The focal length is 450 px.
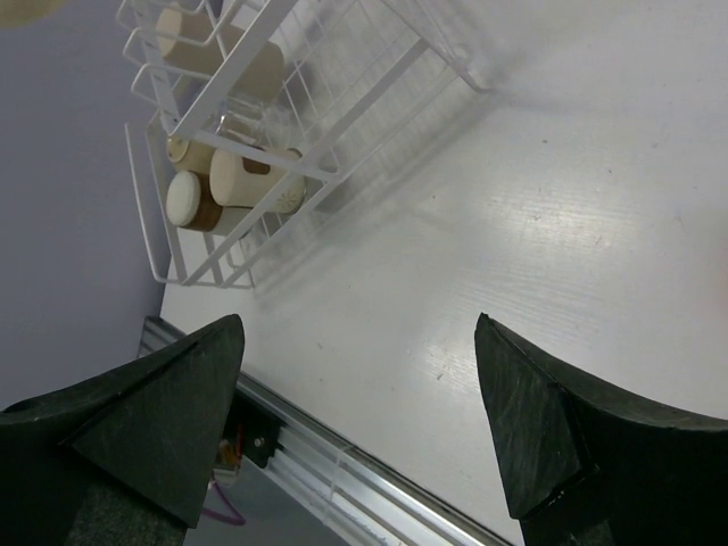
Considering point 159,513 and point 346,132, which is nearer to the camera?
point 159,513

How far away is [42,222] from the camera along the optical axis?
2.138ft

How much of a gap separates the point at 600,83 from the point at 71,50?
68.9cm

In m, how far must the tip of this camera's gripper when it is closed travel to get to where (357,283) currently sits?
0.36

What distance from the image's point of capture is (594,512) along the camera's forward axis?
6.9 centimetres

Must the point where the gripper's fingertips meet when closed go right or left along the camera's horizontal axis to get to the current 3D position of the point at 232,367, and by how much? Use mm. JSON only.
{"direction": "left", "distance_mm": 38}

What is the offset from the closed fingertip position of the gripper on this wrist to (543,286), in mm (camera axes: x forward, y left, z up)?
(233, -151, 5)

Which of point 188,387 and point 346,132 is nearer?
point 188,387

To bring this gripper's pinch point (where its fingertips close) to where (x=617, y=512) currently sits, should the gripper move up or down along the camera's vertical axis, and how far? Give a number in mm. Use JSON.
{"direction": "down", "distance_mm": 17}

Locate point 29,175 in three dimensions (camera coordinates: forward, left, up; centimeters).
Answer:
(62.5, 48.6, 13.5)

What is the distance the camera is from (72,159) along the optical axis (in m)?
0.66

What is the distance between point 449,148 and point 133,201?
0.56 m

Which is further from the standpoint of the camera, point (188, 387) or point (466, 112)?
point (466, 112)

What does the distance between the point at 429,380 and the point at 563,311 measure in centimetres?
14.7

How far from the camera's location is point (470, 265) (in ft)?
1.40

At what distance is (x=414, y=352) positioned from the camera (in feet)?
1.50

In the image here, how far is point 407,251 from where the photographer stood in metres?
0.47

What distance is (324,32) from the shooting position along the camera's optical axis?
574 mm

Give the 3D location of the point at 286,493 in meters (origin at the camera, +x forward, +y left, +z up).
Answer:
(0.552, 0.108, -0.276)

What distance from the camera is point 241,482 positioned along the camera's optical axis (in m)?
0.61

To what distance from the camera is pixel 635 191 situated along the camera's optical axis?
13.54 inches

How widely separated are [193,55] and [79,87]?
28.9cm

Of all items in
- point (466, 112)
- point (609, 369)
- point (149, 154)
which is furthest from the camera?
point (149, 154)

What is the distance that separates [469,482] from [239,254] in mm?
436

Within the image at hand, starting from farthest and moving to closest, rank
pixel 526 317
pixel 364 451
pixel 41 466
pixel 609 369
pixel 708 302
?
pixel 364 451 → pixel 526 317 → pixel 609 369 → pixel 708 302 → pixel 41 466

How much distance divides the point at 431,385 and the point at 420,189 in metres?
0.20

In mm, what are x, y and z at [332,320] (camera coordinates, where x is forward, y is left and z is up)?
(531, 48, -58)
